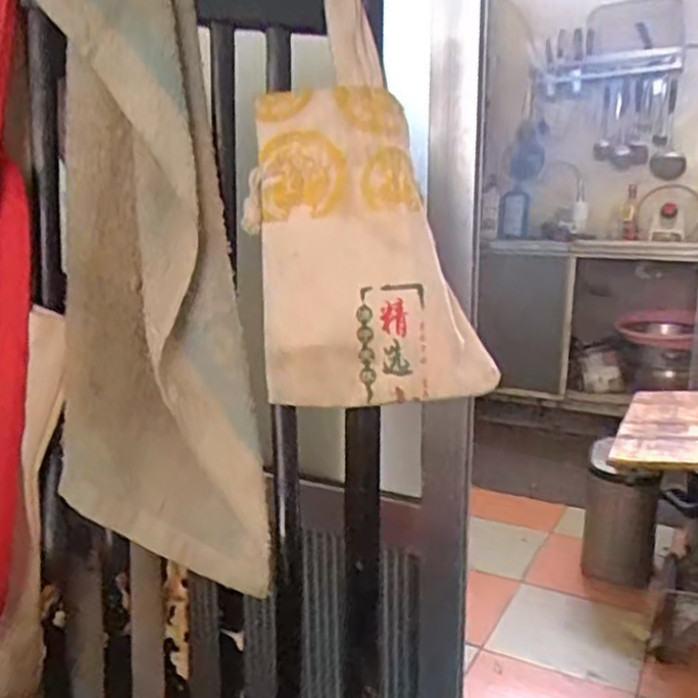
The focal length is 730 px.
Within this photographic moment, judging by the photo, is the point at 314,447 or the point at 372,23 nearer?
the point at 372,23

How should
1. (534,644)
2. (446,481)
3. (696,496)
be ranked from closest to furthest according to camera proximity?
(446,481) < (534,644) < (696,496)

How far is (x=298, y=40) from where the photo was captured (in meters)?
0.56

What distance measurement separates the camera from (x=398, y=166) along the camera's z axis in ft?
1.84

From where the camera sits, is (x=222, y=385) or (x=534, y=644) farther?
(x=534, y=644)

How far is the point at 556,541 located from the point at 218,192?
70.33 inches

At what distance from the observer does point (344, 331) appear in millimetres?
564

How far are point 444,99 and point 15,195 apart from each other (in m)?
0.43

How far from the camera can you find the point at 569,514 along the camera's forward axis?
2.27m

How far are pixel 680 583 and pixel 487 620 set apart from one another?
0.51 m

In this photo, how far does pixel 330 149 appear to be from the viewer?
0.55 meters

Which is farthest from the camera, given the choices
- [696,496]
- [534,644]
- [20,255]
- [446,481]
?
[696,496]

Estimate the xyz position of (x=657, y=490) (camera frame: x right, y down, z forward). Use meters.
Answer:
(0.809, 0.371, 1.917)

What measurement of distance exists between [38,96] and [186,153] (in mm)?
122

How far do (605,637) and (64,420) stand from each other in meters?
1.54

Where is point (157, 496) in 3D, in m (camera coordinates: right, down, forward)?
(-0.140, 0.108, 0.537)

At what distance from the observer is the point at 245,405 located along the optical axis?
0.55m

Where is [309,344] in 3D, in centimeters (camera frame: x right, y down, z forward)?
(-3.0, -0.3, 56.3)

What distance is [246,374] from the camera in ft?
1.80

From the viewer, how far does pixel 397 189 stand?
22.28 inches

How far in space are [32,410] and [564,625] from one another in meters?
1.52

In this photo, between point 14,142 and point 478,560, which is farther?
point 478,560

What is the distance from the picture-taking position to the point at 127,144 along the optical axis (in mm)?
516
